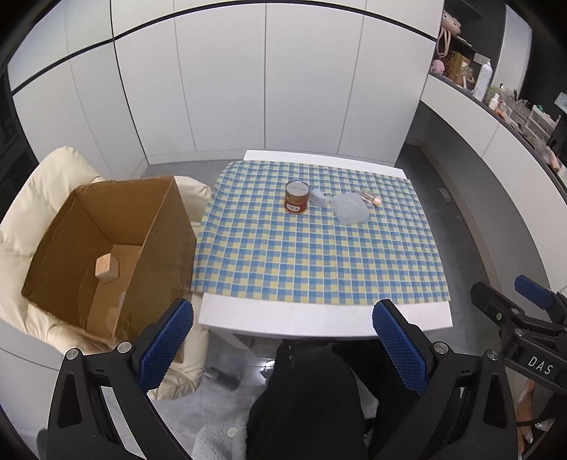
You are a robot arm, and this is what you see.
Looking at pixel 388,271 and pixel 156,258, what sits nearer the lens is pixel 156,258.
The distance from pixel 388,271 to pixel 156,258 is 44.6 centimeters.
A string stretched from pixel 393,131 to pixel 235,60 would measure 101.8 centimeters.
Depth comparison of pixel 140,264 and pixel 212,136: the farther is pixel 212,136.
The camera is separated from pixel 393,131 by 112.3 centimeters.
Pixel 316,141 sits 124.7 centimeters from the camera.
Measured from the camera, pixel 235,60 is 81.4 centimeters away.
